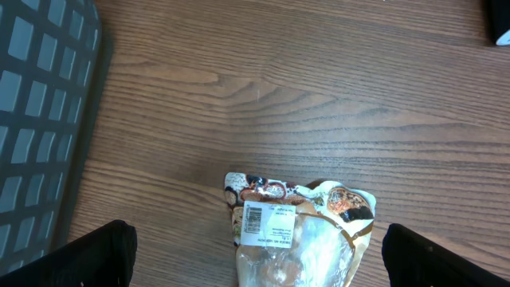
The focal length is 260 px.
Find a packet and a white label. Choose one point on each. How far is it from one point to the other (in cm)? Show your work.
Packet: at (301, 226), depth ≈ 24.8 cm
White label: at (268, 218), depth ≈ 24.2 cm
Offset across the image ≈ 3.4 cm
Depth offset = 24.8 - 24.2 = 0.6 cm
Straight-line distance = √(offset across the image² + depth offset²) = √(3.4² + 0.6²) = 3.5 cm
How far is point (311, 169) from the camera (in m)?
0.276
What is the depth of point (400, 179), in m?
0.271
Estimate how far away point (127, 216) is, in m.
0.281
